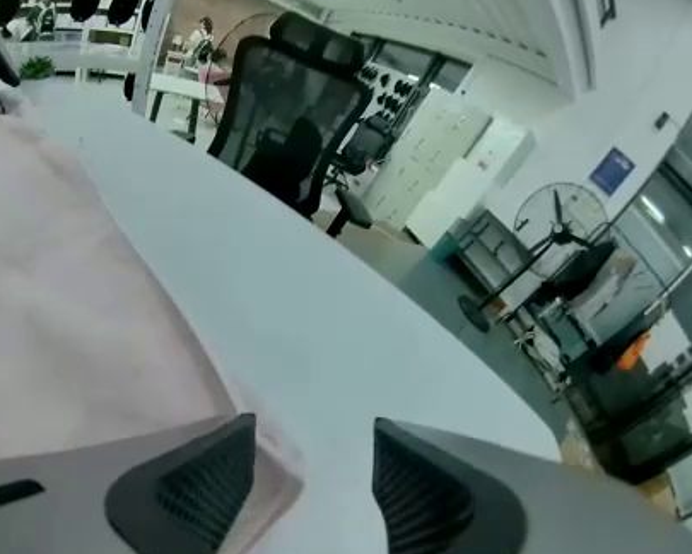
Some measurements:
Operator: How much farther from the viewer is the point at (311, 486) than the point at (477, 452)? Report lengths in cm.
Robot: My estimate is 4.2 centimeters.
Operator: camera to the point at (400, 223) longer than camera to the point at (130, 380)? (yes/no)
Robot: Yes.
Operator: What's the depth of the point at (443, 168) in this frame? Report lengths in cm.
Robot: Roughly 270.5 centimeters from the viewpoint.
Operator: Between the point at (130, 455) and the point at (482, 120), what's closest to the camera?
Robot: It's the point at (130, 455).
Operator: Measure how far the point at (130, 455) and the point at (482, 120) are from each other. Report lengths in cm.
Robot: Estimated: 326.4 centimeters.
